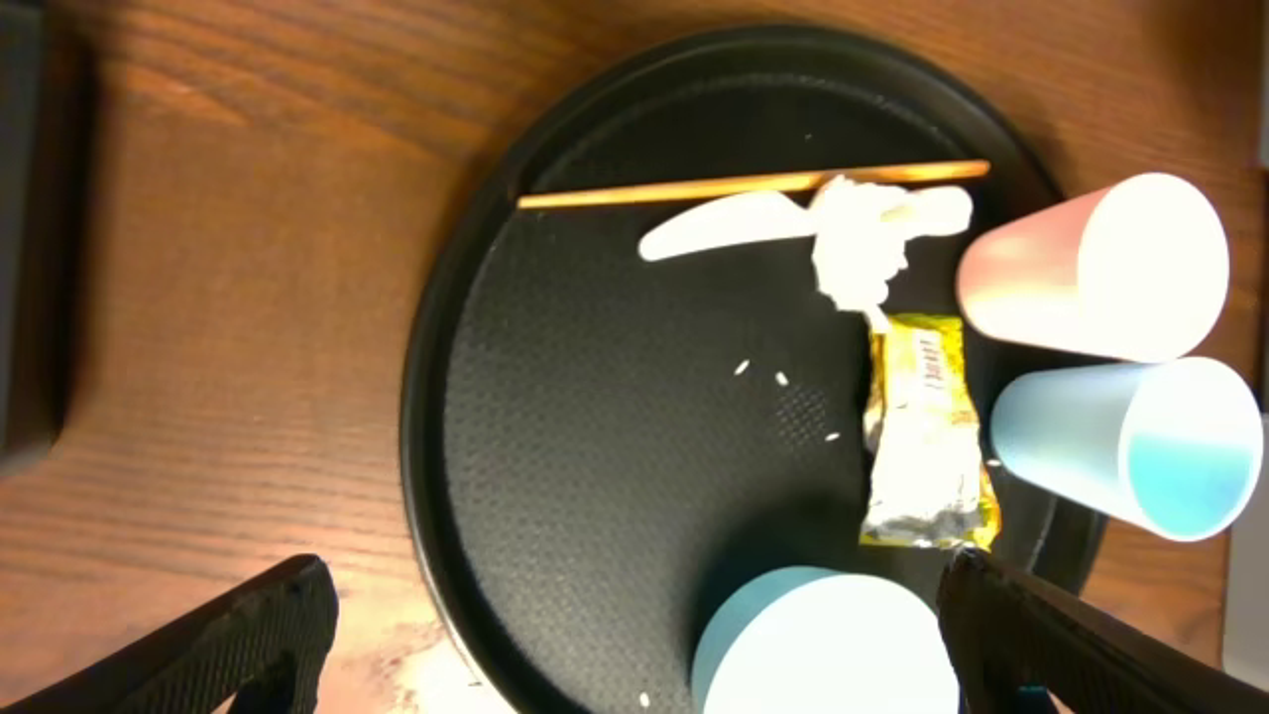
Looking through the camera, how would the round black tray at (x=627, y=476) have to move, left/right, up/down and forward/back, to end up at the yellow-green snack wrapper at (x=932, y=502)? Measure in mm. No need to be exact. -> Right by 143 mm, down by 15 mm, forward by 12 mm.
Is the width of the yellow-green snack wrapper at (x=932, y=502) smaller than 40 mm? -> No.
